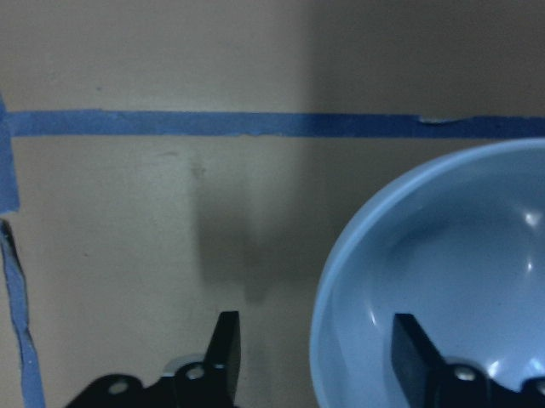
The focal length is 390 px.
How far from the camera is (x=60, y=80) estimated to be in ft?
0.522

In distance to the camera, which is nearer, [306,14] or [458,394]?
[458,394]

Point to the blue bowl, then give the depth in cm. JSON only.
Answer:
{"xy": [459, 255], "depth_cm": 17.1}

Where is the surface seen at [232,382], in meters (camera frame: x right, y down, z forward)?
(-0.013, 0.055, 0.122)

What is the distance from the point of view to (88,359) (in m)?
0.191

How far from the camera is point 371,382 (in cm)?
16.4

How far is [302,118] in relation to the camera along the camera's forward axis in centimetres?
16.7

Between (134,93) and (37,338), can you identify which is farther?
(37,338)

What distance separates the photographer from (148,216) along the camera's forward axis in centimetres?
17.5

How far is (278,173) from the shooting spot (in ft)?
0.565

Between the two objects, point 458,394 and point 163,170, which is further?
point 163,170

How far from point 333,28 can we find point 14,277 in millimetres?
177

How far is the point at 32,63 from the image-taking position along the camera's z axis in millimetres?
157

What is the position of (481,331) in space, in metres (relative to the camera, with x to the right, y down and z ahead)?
(0.093, 0.056, 0.177)

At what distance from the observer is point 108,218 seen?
174 millimetres

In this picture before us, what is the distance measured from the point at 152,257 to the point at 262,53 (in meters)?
0.101

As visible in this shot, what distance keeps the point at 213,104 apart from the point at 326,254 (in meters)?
0.084

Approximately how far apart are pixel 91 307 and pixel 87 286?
0.034 feet
